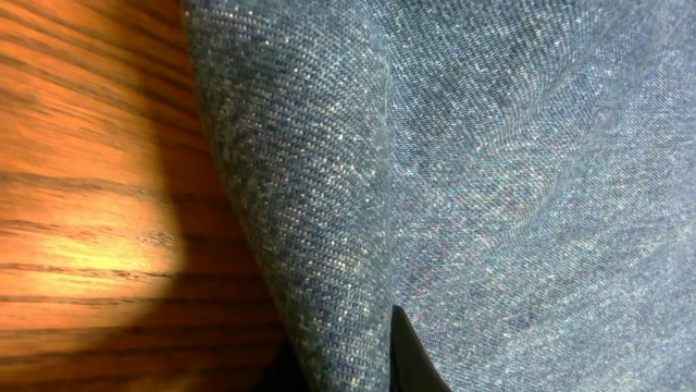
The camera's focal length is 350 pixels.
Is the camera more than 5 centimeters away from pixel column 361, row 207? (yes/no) Yes
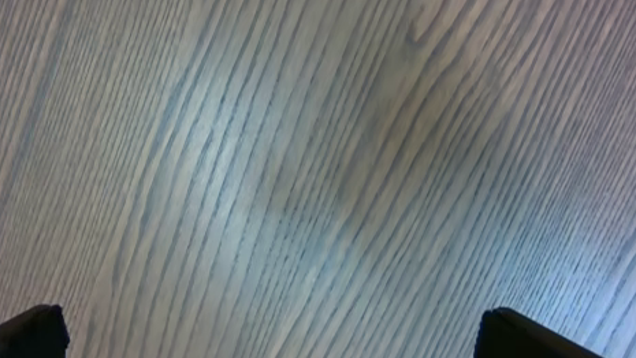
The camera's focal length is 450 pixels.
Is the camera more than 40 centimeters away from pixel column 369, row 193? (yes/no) No
